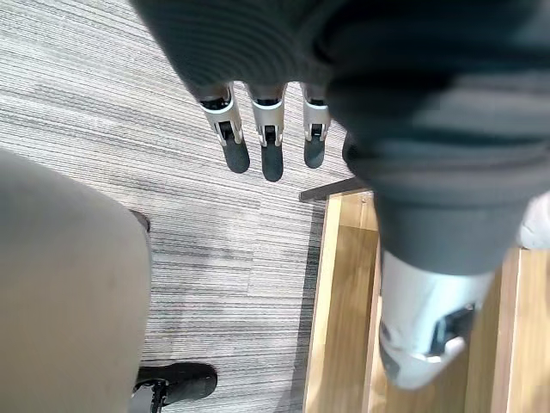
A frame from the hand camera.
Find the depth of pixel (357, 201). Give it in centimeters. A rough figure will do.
Pixel (357, 201) is at a depth of 54cm.
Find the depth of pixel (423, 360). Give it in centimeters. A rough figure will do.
Pixel (423, 360) is at a depth of 7cm.
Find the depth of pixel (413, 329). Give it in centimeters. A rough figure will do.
Pixel (413, 329) is at a depth of 7cm.
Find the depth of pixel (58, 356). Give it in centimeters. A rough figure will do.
Pixel (58, 356) is at a depth of 10cm.
